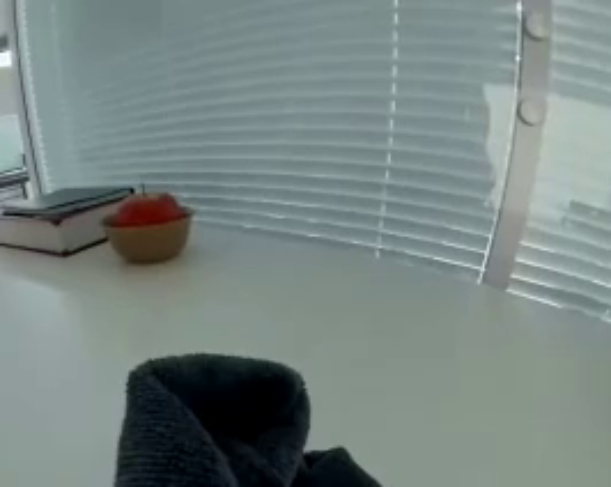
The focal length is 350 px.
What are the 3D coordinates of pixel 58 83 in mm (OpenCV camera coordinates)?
(-574, -434, 733)

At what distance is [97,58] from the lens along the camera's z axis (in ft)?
2.172

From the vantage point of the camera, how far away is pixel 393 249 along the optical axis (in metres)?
0.507

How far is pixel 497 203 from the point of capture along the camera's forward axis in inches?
17.12

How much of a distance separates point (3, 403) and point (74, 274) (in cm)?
22.9

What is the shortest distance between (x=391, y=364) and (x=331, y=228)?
1.086 ft

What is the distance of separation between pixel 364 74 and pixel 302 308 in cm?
34.4

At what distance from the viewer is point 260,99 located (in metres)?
0.543

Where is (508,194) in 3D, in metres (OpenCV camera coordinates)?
(0.247, -0.069, 0.422)

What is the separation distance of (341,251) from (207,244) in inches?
7.02

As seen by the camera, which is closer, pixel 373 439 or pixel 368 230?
pixel 373 439

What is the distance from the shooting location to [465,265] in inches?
18.33

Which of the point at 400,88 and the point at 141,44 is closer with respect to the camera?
the point at 400,88

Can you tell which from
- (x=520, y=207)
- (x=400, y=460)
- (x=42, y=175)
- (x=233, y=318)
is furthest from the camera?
(x=42, y=175)

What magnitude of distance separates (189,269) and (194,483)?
1.098 feet

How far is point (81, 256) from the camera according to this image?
410mm

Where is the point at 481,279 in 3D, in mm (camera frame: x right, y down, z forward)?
(236, 38, 457)

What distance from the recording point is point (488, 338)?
273 millimetres

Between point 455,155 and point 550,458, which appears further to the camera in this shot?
point 455,155

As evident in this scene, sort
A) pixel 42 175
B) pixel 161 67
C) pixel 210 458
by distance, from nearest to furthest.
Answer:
pixel 210 458
pixel 161 67
pixel 42 175

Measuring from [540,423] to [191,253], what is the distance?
392mm

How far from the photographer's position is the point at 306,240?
561 millimetres

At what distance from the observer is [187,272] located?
0.363 meters
